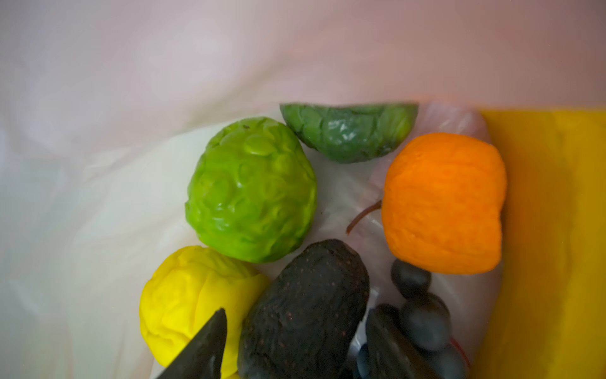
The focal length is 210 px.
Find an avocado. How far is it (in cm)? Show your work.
Position in the image: (301, 321)
Opposite edges: (260, 297), (353, 335)
Span in pixels = √((353 - 260)² + (335 - 297)²) = 100 px
Real span ≈ 4.4 cm
Distance = focal length × real span / span in pixels = 210 × 4.4 / 100 = 9.2 cm
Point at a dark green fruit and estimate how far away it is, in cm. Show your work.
Position in the image: (352, 135)
Opposite edges: (295, 133), (408, 133)
Span in pixels = 408 - 295 = 113 px
Real span ≈ 5.4 cm
Distance = focal length × real span / span in pixels = 210 × 5.4 / 113 = 10.0 cm
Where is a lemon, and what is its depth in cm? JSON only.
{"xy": [200, 282], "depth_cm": 11.5}
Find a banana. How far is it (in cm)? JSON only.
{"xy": [546, 336], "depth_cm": 7.1}
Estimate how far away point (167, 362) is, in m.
0.111
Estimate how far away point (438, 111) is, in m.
0.117
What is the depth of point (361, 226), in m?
0.130
